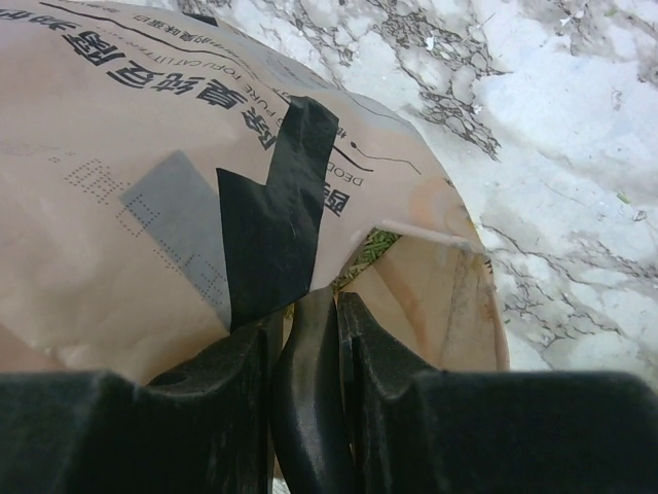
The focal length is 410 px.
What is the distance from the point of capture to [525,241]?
0.284m

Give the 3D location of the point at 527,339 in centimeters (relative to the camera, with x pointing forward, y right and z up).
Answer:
(29.4, 14.4, -6.6)

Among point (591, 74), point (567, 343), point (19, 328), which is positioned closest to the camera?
point (19, 328)

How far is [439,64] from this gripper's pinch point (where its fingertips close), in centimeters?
20.9

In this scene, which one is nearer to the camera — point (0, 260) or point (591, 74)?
point (0, 260)

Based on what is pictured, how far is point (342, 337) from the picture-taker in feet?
0.325

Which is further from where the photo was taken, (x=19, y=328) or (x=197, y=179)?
(x=197, y=179)

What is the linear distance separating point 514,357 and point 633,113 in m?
0.184

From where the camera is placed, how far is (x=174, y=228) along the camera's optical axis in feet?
0.317

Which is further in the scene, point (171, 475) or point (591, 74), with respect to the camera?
point (591, 74)

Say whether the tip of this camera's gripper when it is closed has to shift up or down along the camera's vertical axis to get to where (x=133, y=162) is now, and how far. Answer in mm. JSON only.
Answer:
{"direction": "up", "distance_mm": 39}

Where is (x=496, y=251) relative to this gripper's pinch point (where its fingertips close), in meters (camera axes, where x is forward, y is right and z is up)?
(0.139, 0.125, 0.016)

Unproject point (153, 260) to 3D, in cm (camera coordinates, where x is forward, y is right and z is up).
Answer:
(9.2, -4.0, -0.3)

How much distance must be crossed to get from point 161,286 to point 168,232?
13 mm

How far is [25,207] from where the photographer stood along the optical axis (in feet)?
0.274

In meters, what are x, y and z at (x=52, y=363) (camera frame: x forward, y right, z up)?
(0.078, -0.054, -0.022)

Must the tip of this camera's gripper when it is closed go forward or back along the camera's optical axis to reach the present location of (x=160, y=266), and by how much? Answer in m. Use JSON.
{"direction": "back", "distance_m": 0.057}

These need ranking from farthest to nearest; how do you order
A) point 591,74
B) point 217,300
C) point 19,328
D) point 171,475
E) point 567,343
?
point 567,343 → point 591,74 → point 217,300 → point 19,328 → point 171,475

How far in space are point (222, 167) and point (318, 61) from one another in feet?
0.695

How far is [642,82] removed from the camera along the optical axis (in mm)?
259

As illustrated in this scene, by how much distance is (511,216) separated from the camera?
0.283 m

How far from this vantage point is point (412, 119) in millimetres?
285

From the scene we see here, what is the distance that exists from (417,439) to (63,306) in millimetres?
78

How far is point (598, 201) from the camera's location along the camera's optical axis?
273 mm

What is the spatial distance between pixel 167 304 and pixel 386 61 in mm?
249

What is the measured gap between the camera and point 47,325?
3.11 inches
